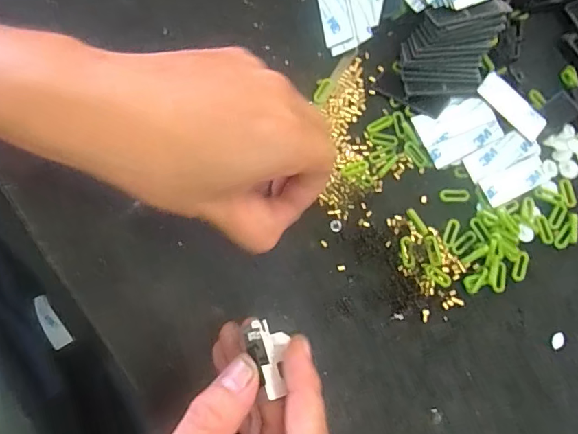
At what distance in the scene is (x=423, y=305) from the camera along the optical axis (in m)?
0.279

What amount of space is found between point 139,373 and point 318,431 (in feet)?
0.403

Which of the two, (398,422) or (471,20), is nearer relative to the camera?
(398,422)

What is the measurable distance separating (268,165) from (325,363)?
0.136 m

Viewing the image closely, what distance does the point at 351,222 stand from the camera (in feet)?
0.944

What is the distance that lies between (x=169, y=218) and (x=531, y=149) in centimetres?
24.2

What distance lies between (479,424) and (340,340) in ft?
0.313

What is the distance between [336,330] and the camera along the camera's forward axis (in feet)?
0.899

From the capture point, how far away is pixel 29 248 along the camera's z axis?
40.3 centimetres

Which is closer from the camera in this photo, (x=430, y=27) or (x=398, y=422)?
(x=398, y=422)

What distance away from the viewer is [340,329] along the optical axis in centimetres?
27.5

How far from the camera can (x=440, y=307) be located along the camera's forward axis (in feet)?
0.918

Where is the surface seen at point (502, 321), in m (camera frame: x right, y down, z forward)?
(0.134, 0.065, 0.281)

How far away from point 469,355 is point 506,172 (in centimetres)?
12.2

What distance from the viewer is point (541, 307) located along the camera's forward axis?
0.284 meters

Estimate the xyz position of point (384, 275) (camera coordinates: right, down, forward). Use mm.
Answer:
(60, 37, 281)

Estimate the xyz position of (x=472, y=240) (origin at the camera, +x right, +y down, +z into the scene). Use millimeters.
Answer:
(118, 15, 289)

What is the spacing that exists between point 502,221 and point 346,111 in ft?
0.408

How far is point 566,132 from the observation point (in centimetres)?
30.3

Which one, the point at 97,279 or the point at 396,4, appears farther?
the point at 396,4

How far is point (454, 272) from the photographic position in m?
0.285
